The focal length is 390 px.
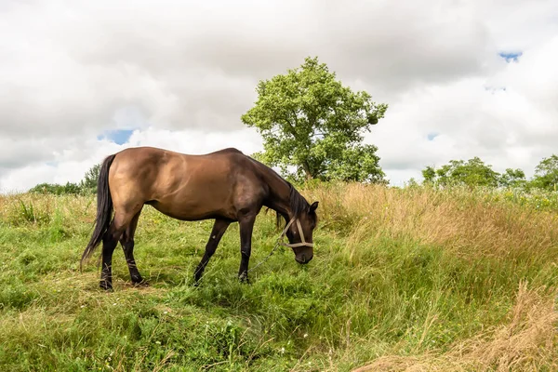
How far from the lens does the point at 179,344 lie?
3551 mm

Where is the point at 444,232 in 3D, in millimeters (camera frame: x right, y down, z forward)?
(3026, 861, 7121)

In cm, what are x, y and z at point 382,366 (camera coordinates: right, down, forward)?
(86, 150, 322)

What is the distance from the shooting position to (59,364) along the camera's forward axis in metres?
3.18

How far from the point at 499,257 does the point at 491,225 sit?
48.8 inches

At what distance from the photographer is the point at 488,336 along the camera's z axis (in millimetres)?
4035

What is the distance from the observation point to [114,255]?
6.49m

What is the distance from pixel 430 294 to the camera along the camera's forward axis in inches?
215

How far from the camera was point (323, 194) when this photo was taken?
32.6 ft

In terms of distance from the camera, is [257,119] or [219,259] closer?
[219,259]

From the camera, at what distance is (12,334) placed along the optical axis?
3.37 m

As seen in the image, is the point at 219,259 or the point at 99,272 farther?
the point at 219,259

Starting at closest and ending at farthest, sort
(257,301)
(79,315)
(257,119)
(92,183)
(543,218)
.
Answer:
(79,315)
(257,301)
(543,218)
(257,119)
(92,183)

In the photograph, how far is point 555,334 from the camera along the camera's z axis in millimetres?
3688

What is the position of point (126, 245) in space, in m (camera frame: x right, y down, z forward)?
(-2.06, 0.81, 5.27)

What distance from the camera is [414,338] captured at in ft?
13.8

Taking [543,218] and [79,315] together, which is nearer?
[79,315]

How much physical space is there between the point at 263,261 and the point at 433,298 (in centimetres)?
248

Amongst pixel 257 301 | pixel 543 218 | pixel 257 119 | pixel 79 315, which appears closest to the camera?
pixel 79 315

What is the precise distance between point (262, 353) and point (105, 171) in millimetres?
3130

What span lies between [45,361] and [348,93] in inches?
1062

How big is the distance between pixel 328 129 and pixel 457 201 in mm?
18788

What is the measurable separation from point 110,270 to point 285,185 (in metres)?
2.73
